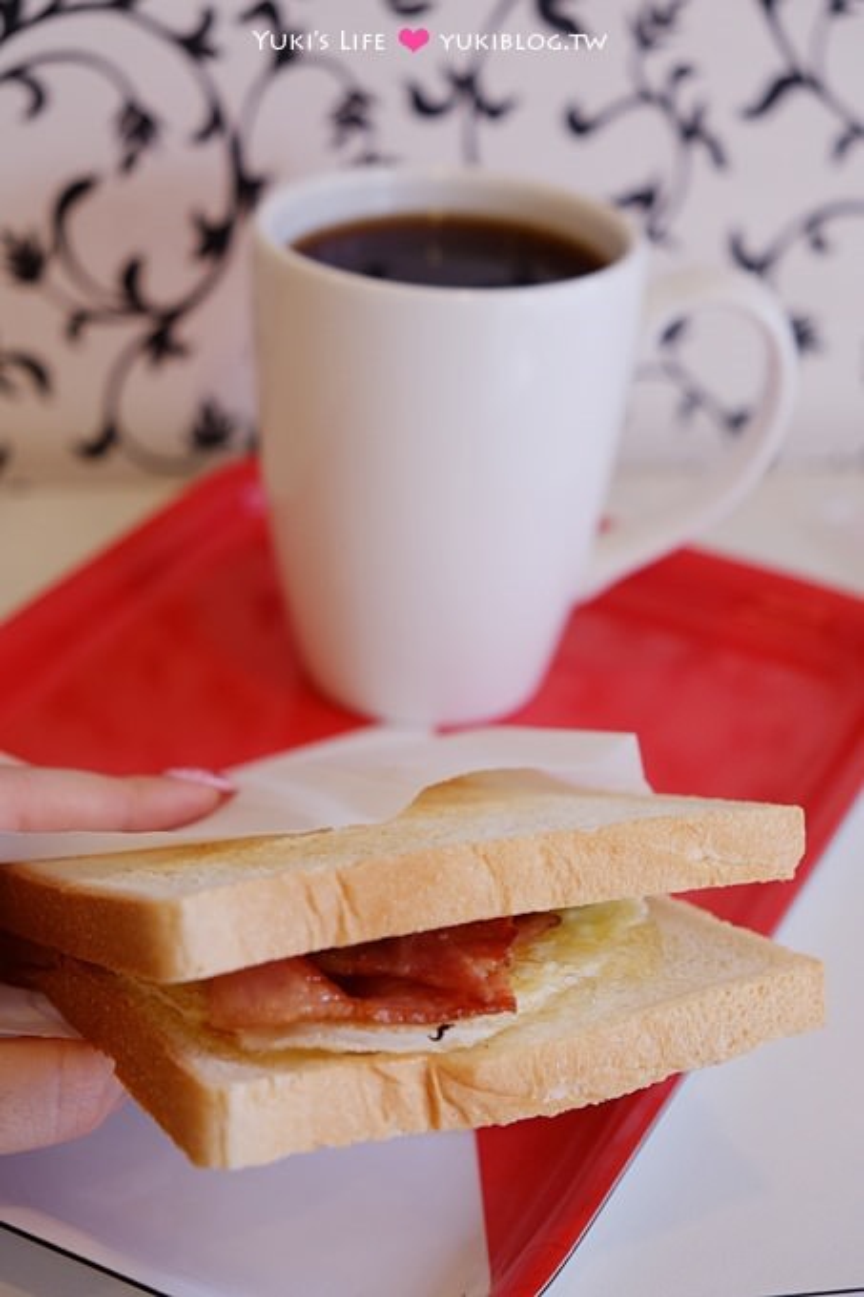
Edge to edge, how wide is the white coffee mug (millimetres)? 115 millimetres.
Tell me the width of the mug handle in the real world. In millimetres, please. 40 millimetres.
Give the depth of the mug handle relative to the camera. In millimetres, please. 497 millimetres.
